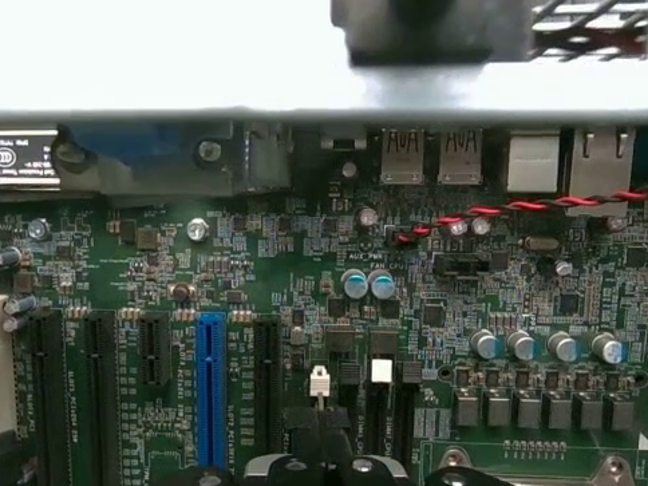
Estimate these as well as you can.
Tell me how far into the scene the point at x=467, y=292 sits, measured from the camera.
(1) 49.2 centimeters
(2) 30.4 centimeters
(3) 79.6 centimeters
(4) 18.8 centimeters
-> (4) 18.8 centimeters
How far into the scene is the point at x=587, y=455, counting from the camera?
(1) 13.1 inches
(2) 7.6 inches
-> (2) 7.6 inches
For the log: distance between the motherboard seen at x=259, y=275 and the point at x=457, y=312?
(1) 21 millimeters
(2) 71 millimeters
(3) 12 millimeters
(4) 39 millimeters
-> (2) 71 millimeters
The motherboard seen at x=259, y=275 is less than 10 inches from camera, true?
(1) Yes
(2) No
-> (1) Yes
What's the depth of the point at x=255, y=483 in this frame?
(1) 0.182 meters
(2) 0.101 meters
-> (2) 0.101 meters
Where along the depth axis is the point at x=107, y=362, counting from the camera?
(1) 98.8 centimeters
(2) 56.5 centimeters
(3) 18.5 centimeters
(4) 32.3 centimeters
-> (3) 18.5 centimeters
